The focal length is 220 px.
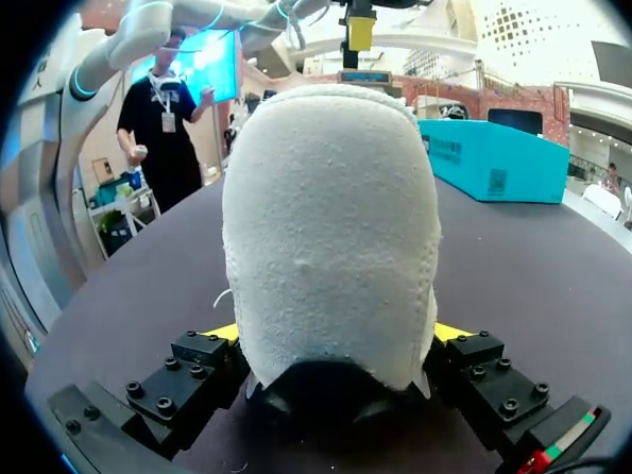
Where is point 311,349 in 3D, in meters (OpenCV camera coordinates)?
(-0.002, 0.030, 0.054)

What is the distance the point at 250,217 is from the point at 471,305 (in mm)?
158

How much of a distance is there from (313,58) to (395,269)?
7.57m

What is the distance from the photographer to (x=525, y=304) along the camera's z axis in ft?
0.36

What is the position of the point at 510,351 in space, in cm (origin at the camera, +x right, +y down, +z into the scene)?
(11.8, 7.1, 8.5)

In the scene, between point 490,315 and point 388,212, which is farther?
point 490,315

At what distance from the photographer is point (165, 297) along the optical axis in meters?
0.17

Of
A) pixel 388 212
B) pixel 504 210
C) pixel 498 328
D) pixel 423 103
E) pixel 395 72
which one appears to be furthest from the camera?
pixel 395 72

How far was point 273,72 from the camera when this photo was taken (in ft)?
18.06

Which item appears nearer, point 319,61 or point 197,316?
point 197,316

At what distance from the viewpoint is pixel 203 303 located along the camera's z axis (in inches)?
6.52

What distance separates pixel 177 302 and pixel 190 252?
3.83 inches

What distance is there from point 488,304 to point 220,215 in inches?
15.13

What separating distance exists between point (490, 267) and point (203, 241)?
332mm

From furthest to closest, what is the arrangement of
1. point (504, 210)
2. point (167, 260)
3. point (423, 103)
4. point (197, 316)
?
point (423, 103) > point (504, 210) > point (167, 260) > point (197, 316)

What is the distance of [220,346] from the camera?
7.3 centimetres

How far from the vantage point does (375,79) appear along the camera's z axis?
5359 millimetres

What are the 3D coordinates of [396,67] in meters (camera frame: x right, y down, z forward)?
(2.265, -5.167, 5.000)

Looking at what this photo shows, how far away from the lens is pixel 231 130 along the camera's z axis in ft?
12.72

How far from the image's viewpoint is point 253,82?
500.0 cm

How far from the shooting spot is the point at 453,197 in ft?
1.09

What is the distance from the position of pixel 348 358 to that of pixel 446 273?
0.496ft

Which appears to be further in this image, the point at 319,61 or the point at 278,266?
the point at 319,61
